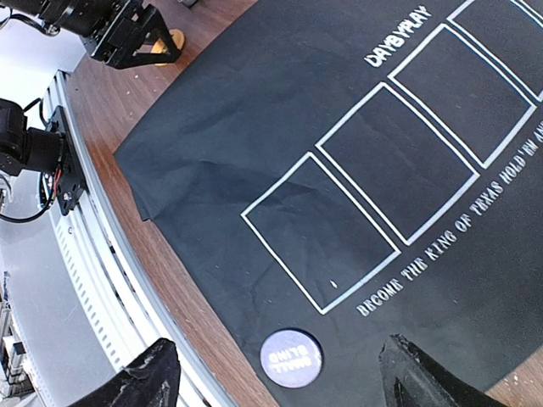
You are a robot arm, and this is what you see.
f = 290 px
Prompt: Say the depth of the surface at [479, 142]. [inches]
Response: 6.4 inches, roughly.

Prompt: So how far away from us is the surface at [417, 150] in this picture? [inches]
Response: The camera is 7.1 inches from the surface at [417, 150].

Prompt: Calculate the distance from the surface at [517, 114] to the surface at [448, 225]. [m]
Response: Looks like 0.100 meters.

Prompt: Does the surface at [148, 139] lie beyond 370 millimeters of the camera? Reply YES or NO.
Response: NO.

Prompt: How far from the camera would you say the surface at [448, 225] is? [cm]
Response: Its depth is about 16.7 centimeters.

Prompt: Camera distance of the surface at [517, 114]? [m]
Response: The surface at [517, 114] sits about 0.150 meters away.

